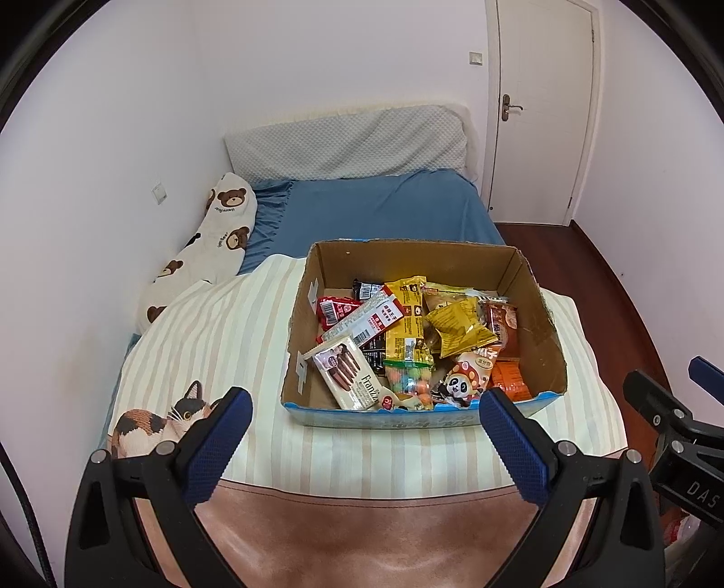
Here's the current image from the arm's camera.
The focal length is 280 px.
Which would the camera see as farther away: the panda packet or the surface at x=245, y=158? -> the surface at x=245, y=158
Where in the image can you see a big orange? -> I can't spot any big orange.
Give the pixel coordinates of the striped blanket. -> x=217, y=335
